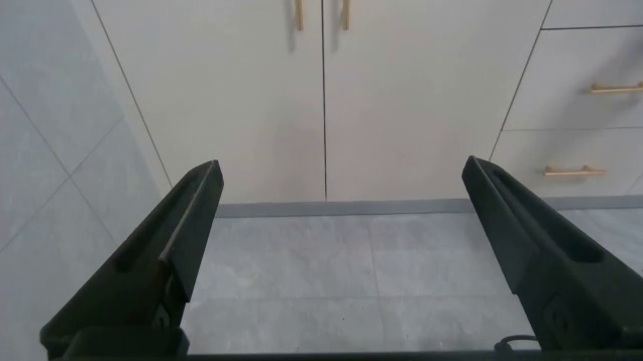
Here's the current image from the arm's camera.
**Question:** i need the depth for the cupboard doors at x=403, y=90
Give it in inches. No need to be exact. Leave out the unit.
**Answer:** 27

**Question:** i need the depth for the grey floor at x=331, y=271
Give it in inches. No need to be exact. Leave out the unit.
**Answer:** 35

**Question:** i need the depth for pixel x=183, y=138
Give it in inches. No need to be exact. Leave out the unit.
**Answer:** 30

